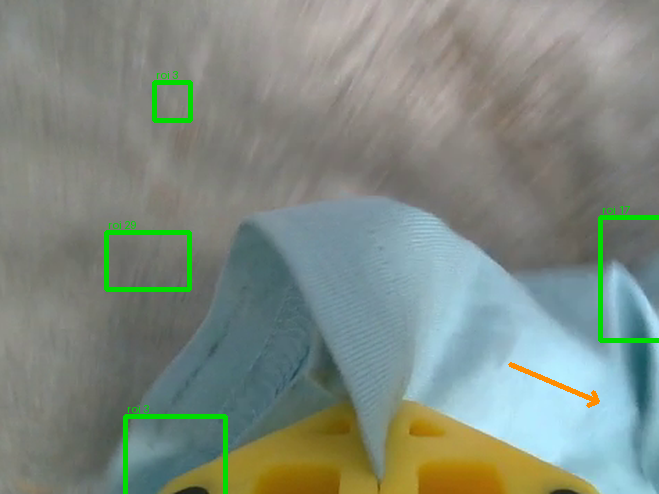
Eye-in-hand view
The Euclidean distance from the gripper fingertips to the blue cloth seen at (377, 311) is 0.022 m.
